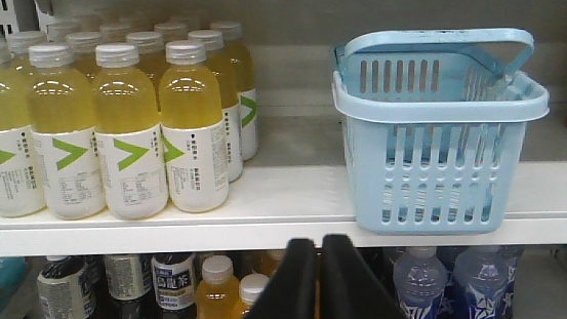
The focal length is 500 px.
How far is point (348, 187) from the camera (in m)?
0.623
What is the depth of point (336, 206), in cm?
57.9
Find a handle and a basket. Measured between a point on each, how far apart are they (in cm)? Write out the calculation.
Handle: at (365, 42), depth ≈ 44.6 cm
Basket: at (436, 109), depth ≈ 43.8 cm
Offset in the image plane ≈ 8.5 cm
Depth offset = 44.6 - 43.8 = 0.8 cm
Total distance = √(offset in the image plane² + depth offset²) = √(8.5² + 0.8²) = 8.5 cm
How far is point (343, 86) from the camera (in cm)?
50.1
